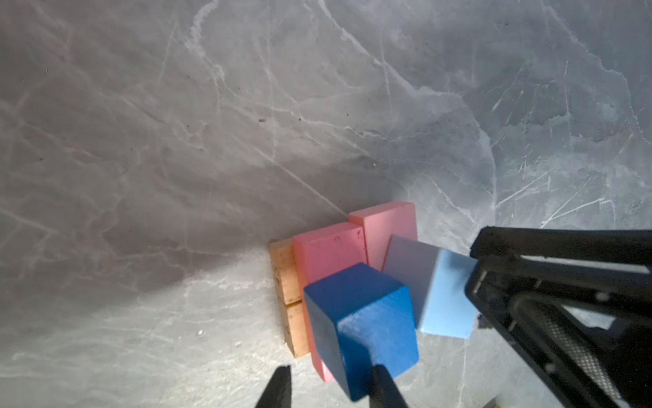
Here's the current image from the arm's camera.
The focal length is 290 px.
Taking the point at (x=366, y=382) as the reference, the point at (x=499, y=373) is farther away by 0.132 m.
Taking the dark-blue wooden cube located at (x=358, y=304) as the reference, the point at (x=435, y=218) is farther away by 0.090 m.
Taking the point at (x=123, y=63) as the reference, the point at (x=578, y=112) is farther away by 0.129 m.
